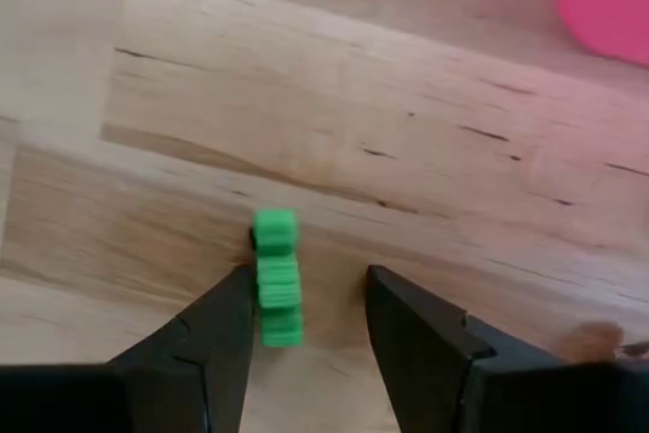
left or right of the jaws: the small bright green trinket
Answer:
left
